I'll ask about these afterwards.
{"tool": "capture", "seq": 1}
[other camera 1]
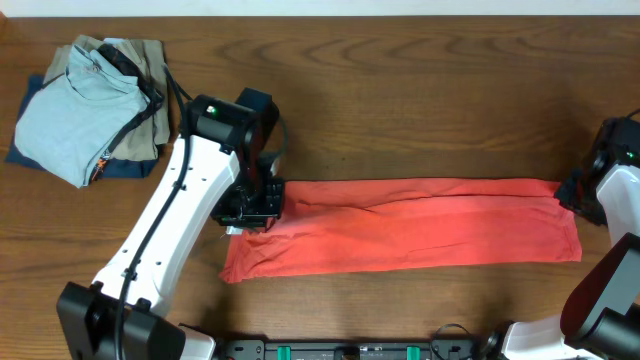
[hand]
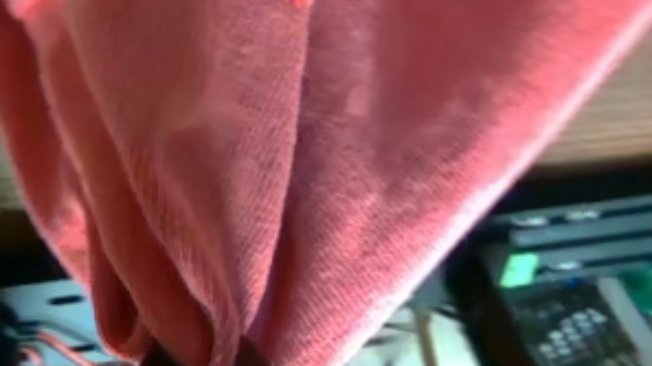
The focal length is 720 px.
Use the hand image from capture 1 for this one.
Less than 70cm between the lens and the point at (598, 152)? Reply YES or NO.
YES.
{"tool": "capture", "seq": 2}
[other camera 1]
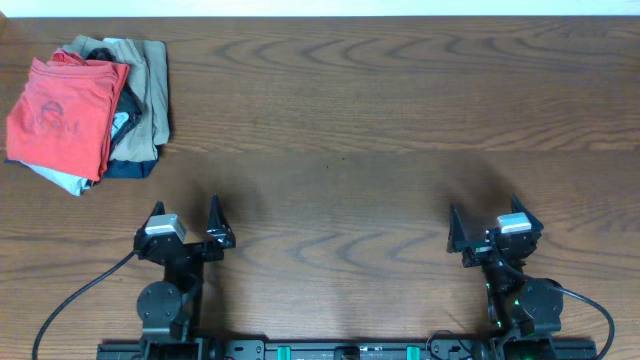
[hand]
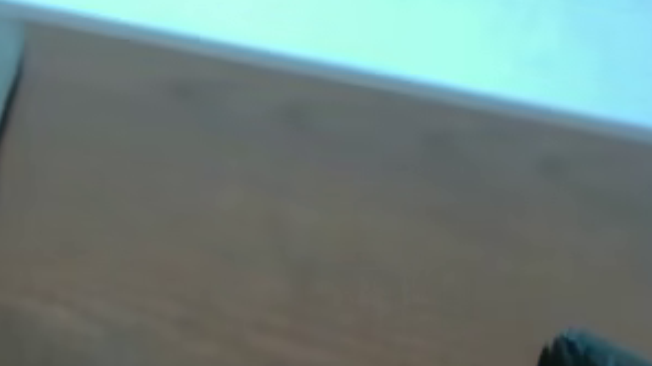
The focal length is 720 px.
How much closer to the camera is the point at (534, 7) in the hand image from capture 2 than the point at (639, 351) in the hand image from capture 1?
131.2cm.
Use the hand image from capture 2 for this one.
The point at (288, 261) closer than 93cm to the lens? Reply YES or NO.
YES.
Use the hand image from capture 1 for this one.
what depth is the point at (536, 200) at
Roughly 36.6cm.
